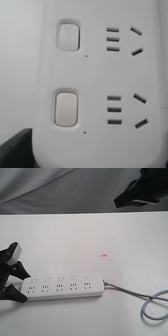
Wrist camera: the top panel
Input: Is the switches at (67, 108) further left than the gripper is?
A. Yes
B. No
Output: A
